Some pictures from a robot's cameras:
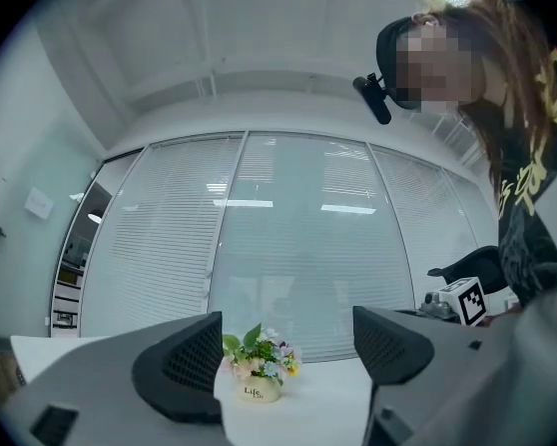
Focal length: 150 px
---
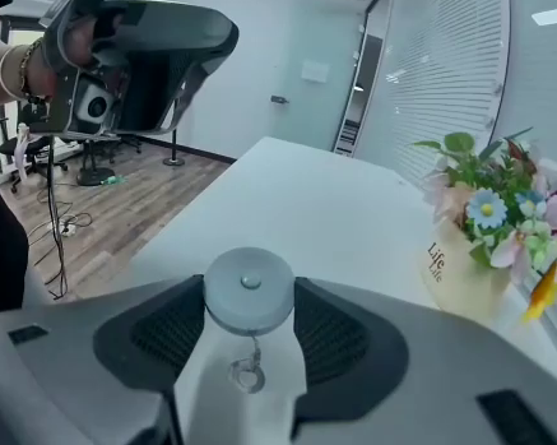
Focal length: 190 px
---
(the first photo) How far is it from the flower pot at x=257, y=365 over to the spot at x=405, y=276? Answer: 0.854 m
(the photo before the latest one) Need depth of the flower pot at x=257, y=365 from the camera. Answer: 0.274 m
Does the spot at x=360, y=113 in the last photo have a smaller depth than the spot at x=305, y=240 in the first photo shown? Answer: no
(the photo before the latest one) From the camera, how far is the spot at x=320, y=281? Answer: 0.656 m
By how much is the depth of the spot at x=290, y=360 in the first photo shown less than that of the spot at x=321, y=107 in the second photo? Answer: 1.643 m
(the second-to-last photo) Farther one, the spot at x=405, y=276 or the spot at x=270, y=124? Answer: the spot at x=270, y=124
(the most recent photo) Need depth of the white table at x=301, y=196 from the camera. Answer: 0.345 m
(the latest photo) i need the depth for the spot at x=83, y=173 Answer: 1.333 m
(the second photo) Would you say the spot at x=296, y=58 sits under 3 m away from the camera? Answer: yes
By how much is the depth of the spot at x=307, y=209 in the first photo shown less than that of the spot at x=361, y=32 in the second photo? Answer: 0.590 m
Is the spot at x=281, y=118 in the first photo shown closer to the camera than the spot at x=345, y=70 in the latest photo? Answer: yes
